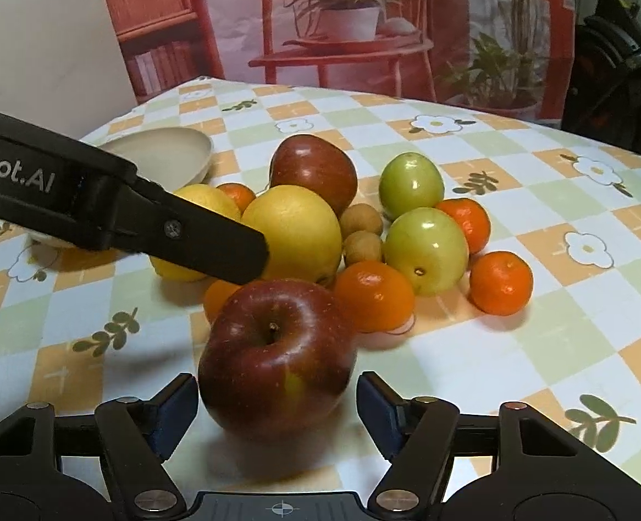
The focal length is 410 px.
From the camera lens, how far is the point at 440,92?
1018mm

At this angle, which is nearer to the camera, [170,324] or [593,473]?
[593,473]

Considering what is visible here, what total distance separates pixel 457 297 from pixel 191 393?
0.534 ft

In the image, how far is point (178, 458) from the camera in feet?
0.544

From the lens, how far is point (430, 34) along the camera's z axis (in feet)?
2.982

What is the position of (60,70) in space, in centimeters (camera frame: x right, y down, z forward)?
(-77.3, -60.0, 97.2)

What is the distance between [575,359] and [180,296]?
239 mm

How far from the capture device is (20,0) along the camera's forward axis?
0.785 meters

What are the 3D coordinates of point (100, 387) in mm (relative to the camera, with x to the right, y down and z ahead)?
(-122, 70, 198)

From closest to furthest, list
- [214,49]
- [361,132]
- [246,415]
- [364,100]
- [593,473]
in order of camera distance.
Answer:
[593,473]
[246,415]
[361,132]
[364,100]
[214,49]

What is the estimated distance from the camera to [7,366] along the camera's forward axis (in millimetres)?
211

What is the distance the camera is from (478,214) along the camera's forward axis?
9.43 inches

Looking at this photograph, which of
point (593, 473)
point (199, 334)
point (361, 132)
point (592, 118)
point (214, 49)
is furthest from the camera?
point (592, 118)

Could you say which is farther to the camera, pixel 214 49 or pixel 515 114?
pixel 515 114

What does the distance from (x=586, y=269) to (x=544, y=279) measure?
0.038 metres

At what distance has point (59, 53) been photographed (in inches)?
36.96

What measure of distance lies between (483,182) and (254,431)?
0.941 ft

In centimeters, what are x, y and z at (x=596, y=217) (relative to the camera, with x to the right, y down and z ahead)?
(22.6, -3.8, 27.9)

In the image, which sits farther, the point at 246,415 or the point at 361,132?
the point at 361,132

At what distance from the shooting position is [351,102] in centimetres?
49.2

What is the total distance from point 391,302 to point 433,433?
0.396 feet

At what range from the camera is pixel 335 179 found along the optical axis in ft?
0.852

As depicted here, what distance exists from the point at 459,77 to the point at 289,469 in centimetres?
109.7
